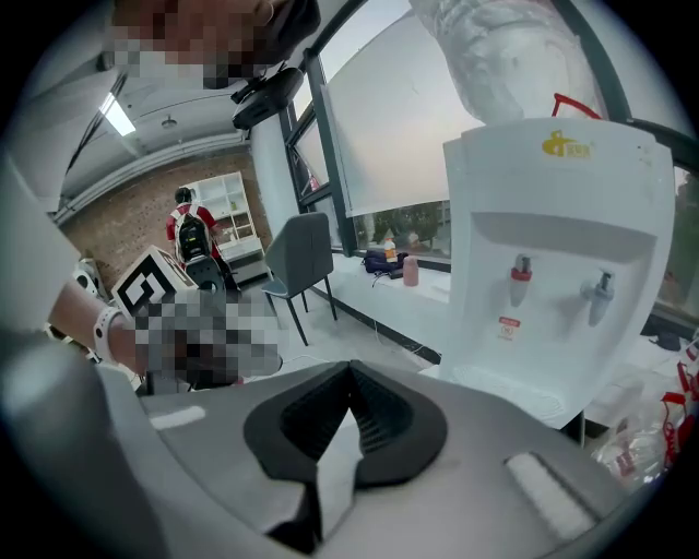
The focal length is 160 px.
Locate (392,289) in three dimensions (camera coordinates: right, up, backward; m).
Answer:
(0.228, -0.040, -0.824)

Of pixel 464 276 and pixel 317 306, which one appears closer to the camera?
pixel 464 276

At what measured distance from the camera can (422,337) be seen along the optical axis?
758 millimetres

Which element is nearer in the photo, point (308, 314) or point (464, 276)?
point (464, 276)

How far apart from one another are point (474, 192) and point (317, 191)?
1.759 m

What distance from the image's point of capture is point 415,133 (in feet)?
2.253

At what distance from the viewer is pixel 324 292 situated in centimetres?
157.5

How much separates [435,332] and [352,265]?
2.548 ft

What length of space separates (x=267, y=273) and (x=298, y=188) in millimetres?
1710

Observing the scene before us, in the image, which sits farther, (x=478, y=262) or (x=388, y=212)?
(x=388, y=212)

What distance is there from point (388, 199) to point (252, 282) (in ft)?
9.066

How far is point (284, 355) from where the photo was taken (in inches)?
40.68

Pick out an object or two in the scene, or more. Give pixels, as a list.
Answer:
- white water dispenser [557, 261]

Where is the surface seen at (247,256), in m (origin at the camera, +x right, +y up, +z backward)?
(-1.765, 0.460, -2.630)

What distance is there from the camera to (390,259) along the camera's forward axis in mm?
1025

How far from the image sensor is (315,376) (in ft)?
0.282

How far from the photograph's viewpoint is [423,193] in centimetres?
83.2

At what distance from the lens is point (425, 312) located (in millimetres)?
695
